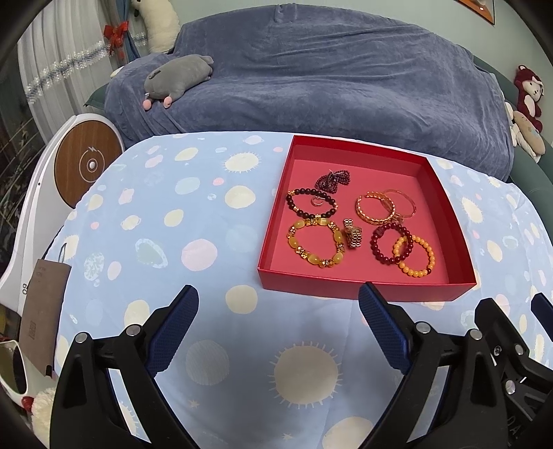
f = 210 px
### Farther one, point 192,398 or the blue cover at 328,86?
the blue cover at 328,86

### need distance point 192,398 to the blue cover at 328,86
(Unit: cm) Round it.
105 cm

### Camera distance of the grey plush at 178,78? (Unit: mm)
779 mm

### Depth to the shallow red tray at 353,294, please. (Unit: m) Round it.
0.19 m

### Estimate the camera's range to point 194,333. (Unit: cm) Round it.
19 cm

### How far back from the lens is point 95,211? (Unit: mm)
309 mm

